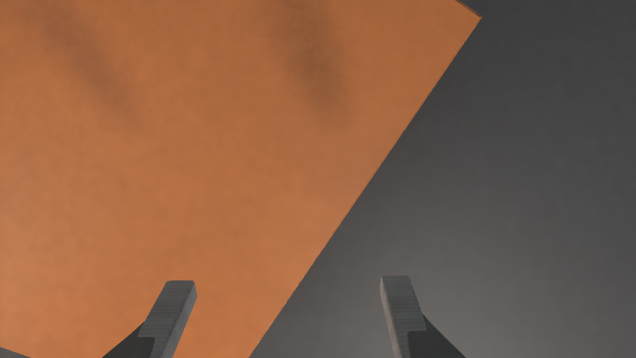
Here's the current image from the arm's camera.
I want to know how far the box @ (193,154) is from the camera. In millimetres, please. Number only.
Answer: 128
Depth-wise, point (91,334) or point (7,26): which comes first?
Answer: point (7,26)
Say whether point (592,68) is located less than 300 millimeters from the camera that shot this.
Answer: Yes
Distance from camera: which is greater, point (476,164) or point (181,192)?
Answer: point (476,164)
With point (91,88) as zero, what's the depth of point (69,267), in millimetres? Number only.
Answer: 29
I'd like to know the distance between the box @ (193,154) and point (592,68). In millimetres, please. Number only.
Answer: 192
